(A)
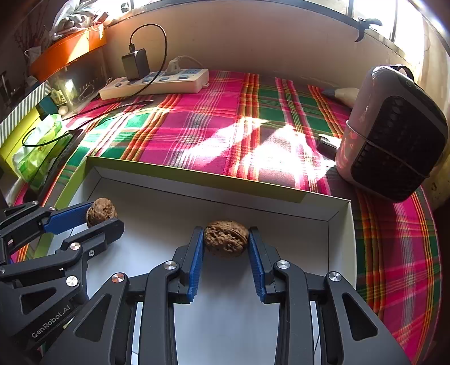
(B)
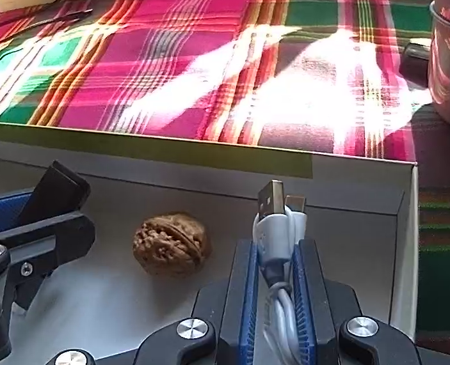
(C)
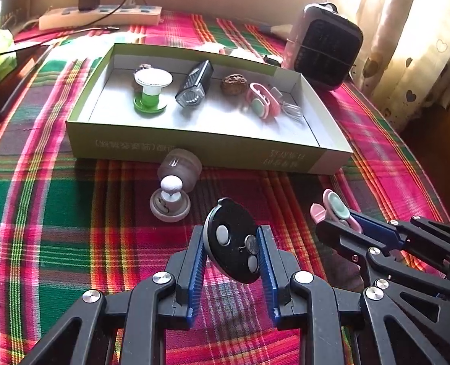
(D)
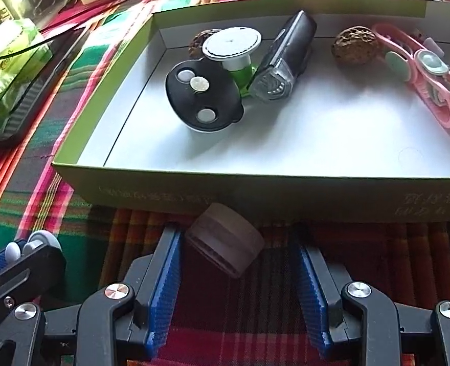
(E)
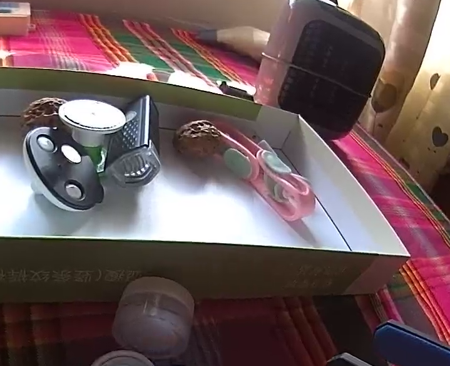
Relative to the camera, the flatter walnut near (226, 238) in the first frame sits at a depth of 10.3 centimetres.
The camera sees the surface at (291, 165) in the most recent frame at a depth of 30.7 centimetres.
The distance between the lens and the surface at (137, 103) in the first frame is 25.8 centimetres.
